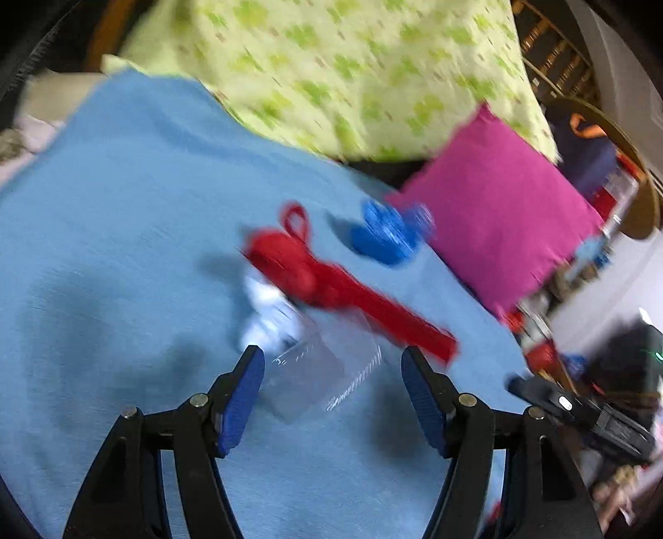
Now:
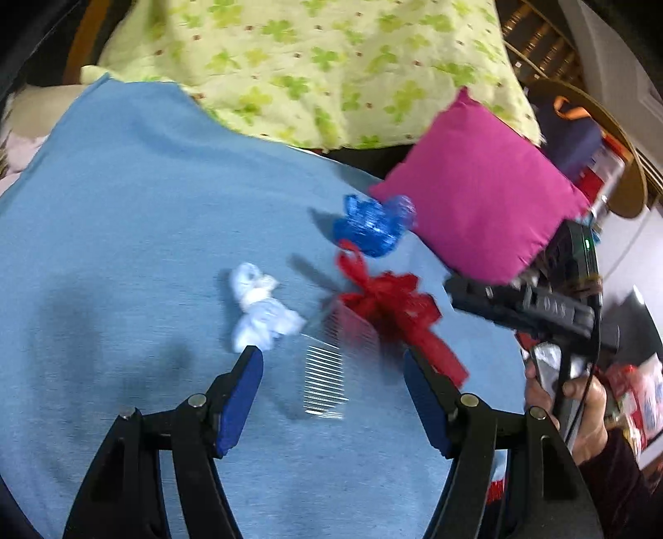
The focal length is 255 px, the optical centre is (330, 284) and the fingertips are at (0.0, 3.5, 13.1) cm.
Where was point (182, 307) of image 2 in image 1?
[190, 303]
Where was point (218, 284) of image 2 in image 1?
[228, 281]
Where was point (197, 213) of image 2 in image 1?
[214, 210]
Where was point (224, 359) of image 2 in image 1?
[229, 358]
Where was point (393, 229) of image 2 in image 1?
[410, 239]
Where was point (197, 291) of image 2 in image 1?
[206, 288]
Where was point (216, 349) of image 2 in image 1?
[222, 347]
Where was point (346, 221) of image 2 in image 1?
[363, 228]
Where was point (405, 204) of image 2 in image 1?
[424, 214]
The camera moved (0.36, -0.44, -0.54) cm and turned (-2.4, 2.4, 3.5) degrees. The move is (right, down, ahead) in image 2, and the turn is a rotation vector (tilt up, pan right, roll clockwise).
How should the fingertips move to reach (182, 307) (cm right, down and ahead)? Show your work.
In image 1: (190, 303)
Lens distortion: too large to triangulate
Depth by eye ≈ 17.5 cm
Right of the camera ≈ -11.6 cm
Down from the camera ≈ 1.8 cm
From the fingertips = (right, down, depth) - fingertips = (-11.6, 1.8, 17.5) - (0.0, 3.5, 13.1) = (-11.6, -1.7, 4.4) cm
Is that point where the fingertips would close? no
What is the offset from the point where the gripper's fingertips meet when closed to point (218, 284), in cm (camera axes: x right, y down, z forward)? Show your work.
In image 1: (228, 281)
Lens distortion: small
With the camera's turn undone = (228, 281) rotated by (2.4, -2.4, -3.5) degrees = (215, 277)
Parallax in y = 277 - 284 = -7 px, too small to triangulate
Depth by eye ≈ 20.7 cm
Right of the camera ≈ -9.8 cm
Down from the camera ≈ 0.0 cm
From the fingertips = (right, down, depth) - fingertips = (-9.8, 0.0, 20.7) - (0.0, 3.5, 13.1) = (-9.8, -3.5, 7.6) cm
Is that point where the fingertips would close? no
